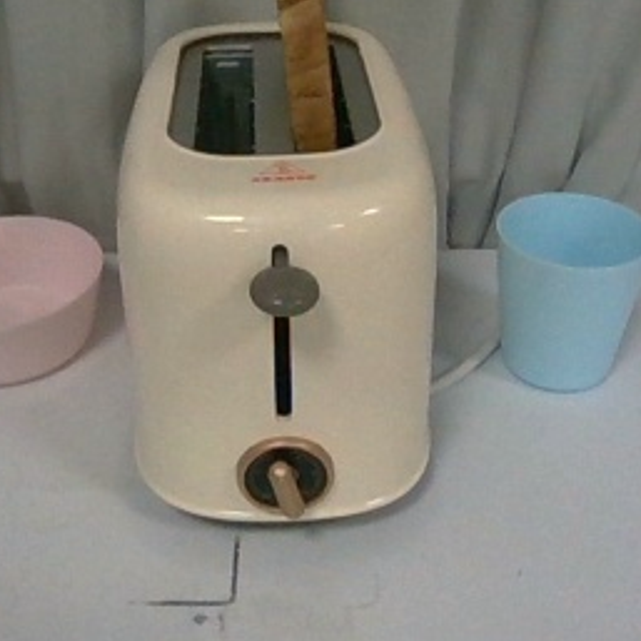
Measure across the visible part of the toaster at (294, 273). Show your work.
Real size: about 12.3 cm
Opposite edges: (120, 273), (435, 273)
Size in the image = 435 - 120 = 315 px
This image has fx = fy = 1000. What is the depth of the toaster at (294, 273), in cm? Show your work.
Depth = focal length * real size / size in the image = 1000 * 12.3 / 315 = 39.0 cm
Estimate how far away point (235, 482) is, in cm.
41.2
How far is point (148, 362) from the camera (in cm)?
39.9
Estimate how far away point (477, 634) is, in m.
0.387
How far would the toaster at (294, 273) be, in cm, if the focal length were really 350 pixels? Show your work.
Depth = focal length * real size / size in the image = 350 * 12.3 / 315 = 13.7 cm
